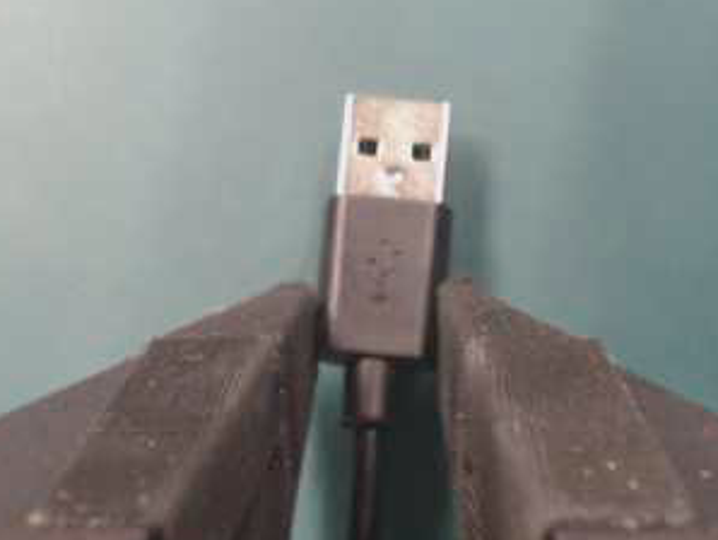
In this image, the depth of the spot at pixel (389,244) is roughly 16.0 centimeters.
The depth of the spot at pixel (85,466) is 9.2 centimeters.
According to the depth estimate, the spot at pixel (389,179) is 16.2 centimeters from the camera.
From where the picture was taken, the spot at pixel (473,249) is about 16.4 centimeters away.
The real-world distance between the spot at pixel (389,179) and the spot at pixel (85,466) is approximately 7.6 centimeters.
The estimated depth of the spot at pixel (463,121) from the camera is 16.4 centimeters.
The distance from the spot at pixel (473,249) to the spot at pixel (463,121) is 1.3 centimeters.
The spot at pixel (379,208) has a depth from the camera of 16.1 centimeters.
